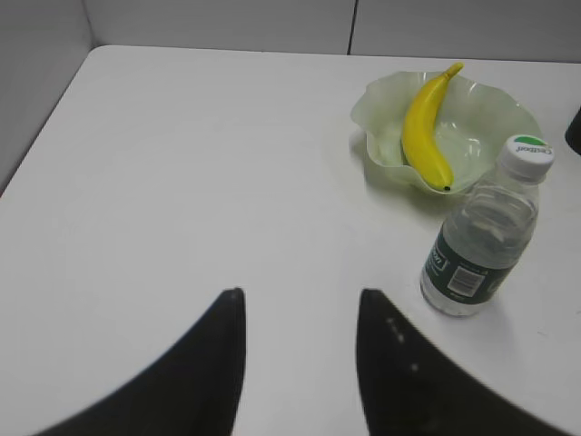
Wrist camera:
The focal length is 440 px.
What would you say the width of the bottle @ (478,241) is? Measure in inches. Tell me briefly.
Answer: In reality, the bottle @ (478,241) is 2.2 inches wide.
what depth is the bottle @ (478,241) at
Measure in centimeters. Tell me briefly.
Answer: The range from the camera to the bottle @ (478,241) is 32.9 centimeters.
